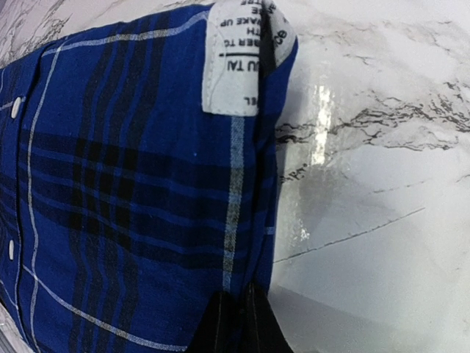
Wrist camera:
How far does the TCP still need to travel forward to reach the level of the blue shirt near <137, 194>? Roughly is fine.
Answer:
0.02 m
Estimate the left/right move needed to align the gripper with the blue shirt near <137, 194>.
1. 0.04 m to the left
2. 0.04 m to the right
Answer:
1
Tool tip moves 0.04 m along its heading. Still short of the white tag near <233, 45> afterwards?
1. No
2. Yes
Answer:
1
